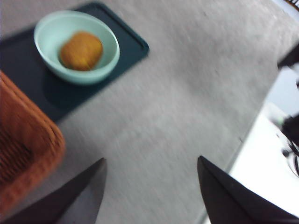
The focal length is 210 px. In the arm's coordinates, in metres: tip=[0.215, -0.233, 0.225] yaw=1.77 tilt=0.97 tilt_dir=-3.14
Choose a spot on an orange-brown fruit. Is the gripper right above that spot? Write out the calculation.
Orange-brown fruit: at (82, 50)
Spot straight below the gripper: (113, 213)
Offset right in the picture ≈ -0.078 m
Offset up in the picture ≈ 0.223 m
Picture right, in the arm's axes = (cos(yaw), sin(yaw)) = (cos(1.77), sin(1.77)) = (-0.198, 0.980)
Picture up, in the arm's axes = (-sin(yaw), cos(yaw)) = (-0.980, -0.198)
Move = offset right * picture right + offset up * picture up = -0.078 * (-0.198, 0.980) + 0.223 * (-0.980, -0.198) = (-0.203, -0.121) m
New position = tip + move = (0.215, -0.233) + (-0.203, -0.121) = (0.012, -0.354) m
Length of the move = sqrt((-0.203)^2 + (-0.121)^2) = 0.236 m
Lined up (within 0.02 m)? 0.236 >= 0.02, so no
